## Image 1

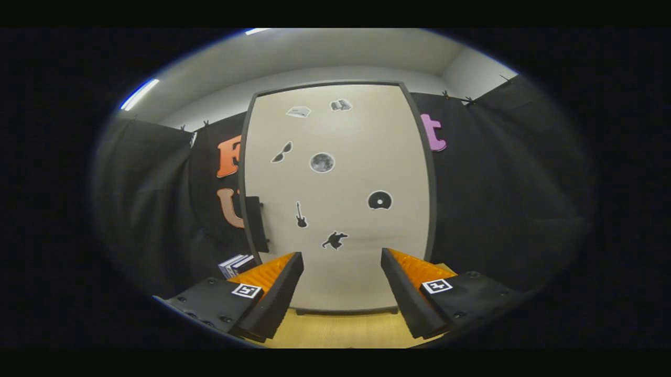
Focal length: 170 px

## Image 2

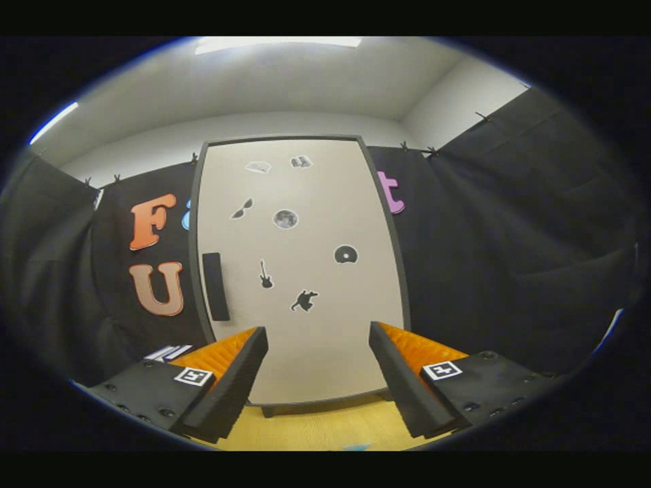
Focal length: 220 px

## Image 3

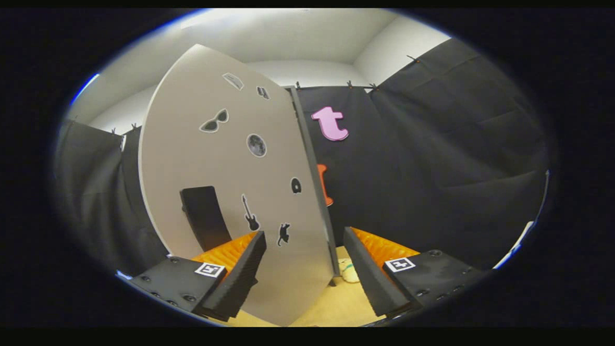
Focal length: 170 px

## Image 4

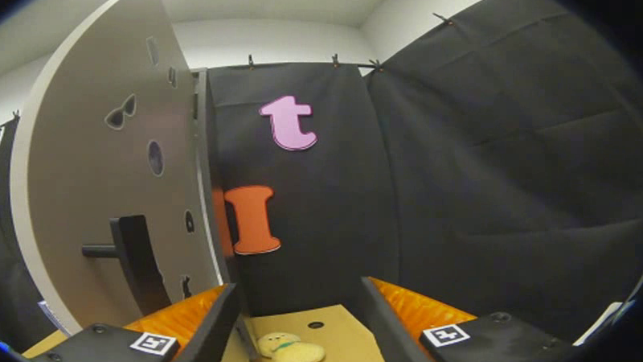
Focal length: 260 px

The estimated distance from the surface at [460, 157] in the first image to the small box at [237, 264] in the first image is 49.4 inches.
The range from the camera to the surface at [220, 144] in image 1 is 37.1 inches.
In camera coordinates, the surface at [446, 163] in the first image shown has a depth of 31.4 inches.
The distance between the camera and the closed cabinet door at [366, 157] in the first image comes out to 13.2 inches.
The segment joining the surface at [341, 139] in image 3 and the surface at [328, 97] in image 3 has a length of 14.1 inches.
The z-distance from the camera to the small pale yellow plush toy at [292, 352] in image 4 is 20.7 inches.
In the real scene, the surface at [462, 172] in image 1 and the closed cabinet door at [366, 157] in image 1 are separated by 30.7 inches, point to point.
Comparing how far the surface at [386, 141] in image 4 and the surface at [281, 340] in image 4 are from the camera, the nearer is the surface at [281, 340] in image 4.
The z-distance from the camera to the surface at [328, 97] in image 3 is 41.2 inches.
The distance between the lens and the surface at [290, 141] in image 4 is 39.7 inches.
